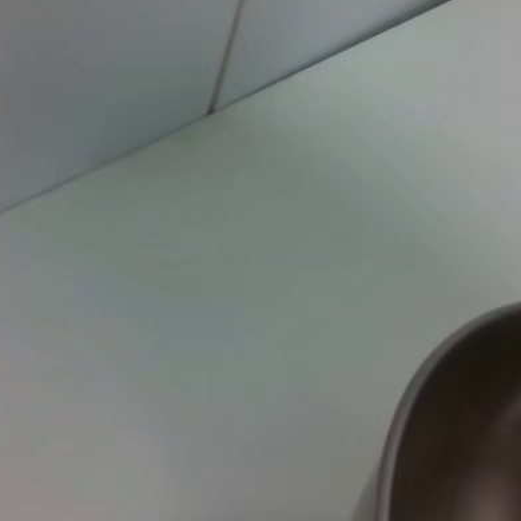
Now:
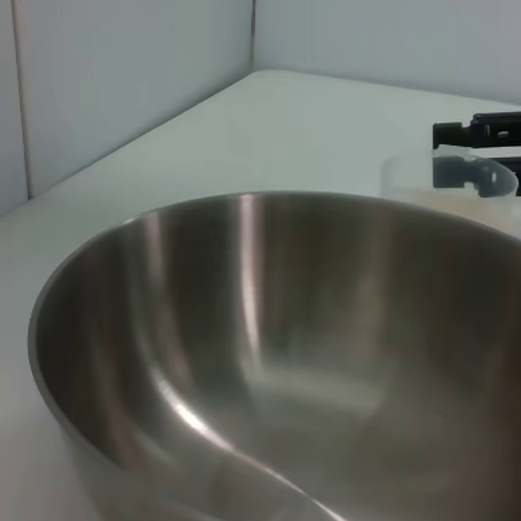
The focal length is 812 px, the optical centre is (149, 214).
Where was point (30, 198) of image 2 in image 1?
[212, 111]
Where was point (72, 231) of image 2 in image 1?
[260, 187]
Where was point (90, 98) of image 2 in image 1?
out of view
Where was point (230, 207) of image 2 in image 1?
out of view
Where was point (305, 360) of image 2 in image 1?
out of view
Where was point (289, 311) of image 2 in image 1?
out of view
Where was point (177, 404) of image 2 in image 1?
out of view
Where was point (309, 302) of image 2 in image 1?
out of view
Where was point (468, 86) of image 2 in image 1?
out of view
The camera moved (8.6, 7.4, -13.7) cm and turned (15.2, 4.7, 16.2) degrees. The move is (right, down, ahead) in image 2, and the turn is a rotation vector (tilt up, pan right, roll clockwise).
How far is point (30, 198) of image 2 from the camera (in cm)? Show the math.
In image 1: (212, 111)
Lens distortion: small
Corrected for the turn = (212, 111) rotated by (-15.2, -4.7, -16.2) degrees = (145, 321)
Shift in y = 321 - 198 = 123 px
Pixels from centre = 321 - 214 = 107 px
Depth = (focal length * move down - pixels from centre * move ahead) / shift = (812 * 7.4 - 107 * (-13.7)) / 123 = (6008.8 - (-1465.9)) / 123 = 7474.7 / 123 = 60.8 cm
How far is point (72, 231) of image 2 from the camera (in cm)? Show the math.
In image 1: (260, 187)
Lens distortion: small
Corrected for the turn = (260, 187) rotated by (-15.2, -4.7, -16.2) degrees = (214, 381)
Shift in y = 381 - 231 = 150 px
Pixels from centre = 381 - 214 = 167 px
Depth = (focal length * move down - pixels from centre * move ahead) / shift = (812 * 7.4 - 167 * (-13.7)) / 150 = (6008.8 - (-2287.9)) / 150 = 8296.7 / 150 = 55.3 cm
